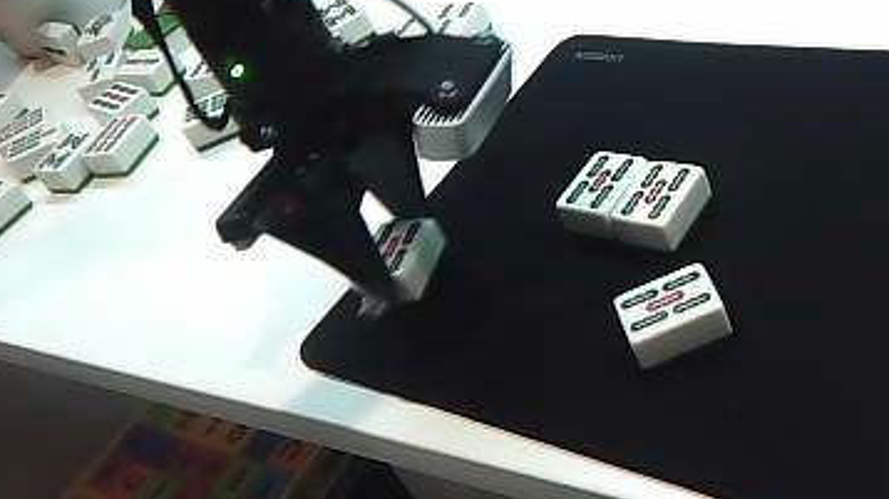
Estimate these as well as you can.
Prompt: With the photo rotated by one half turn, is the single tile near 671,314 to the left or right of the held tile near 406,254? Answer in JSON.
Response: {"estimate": "left"}

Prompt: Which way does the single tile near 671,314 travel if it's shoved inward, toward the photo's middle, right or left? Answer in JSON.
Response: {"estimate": "left"}

